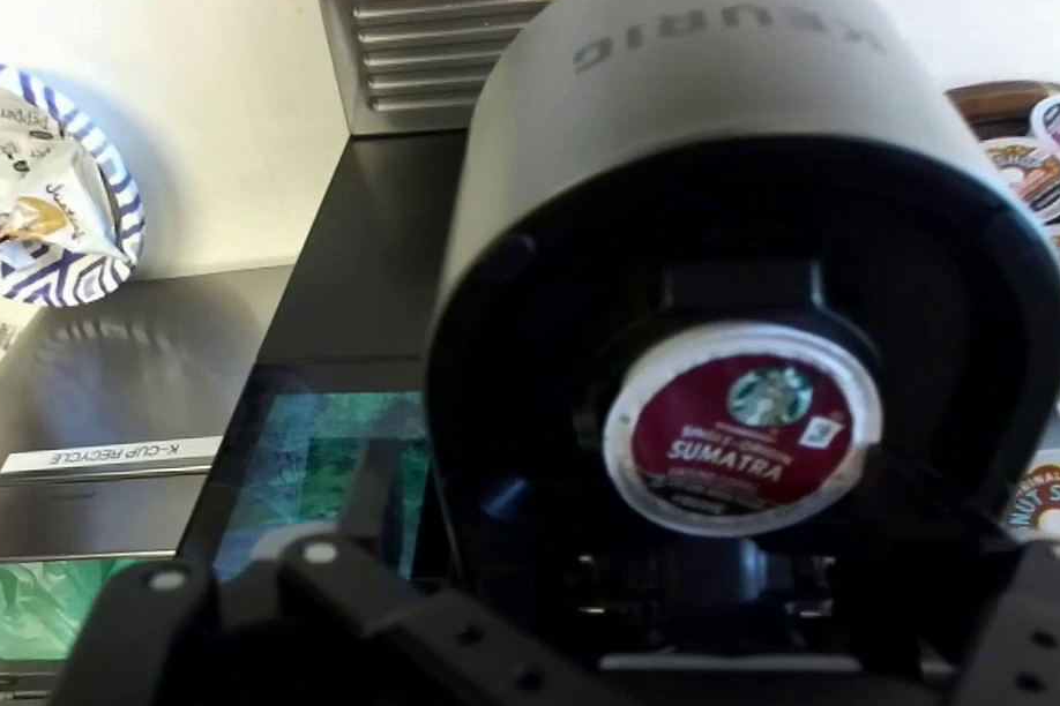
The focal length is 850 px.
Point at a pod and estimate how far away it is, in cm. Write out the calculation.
Position in the image: (751, 432)
Edge pixels: (602, 429), (880, 429)
Apparent size = 880 - 602 = 278 px
True size ≈ 5.0 cm
Depth = focal length × true size / apparent size = 850 × 5.0 / 278 = 15.3 cm
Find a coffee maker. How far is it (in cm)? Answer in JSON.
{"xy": [704, 96], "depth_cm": 13.8}
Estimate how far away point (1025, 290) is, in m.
0.14
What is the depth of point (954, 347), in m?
0.16
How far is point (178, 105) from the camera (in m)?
0.45
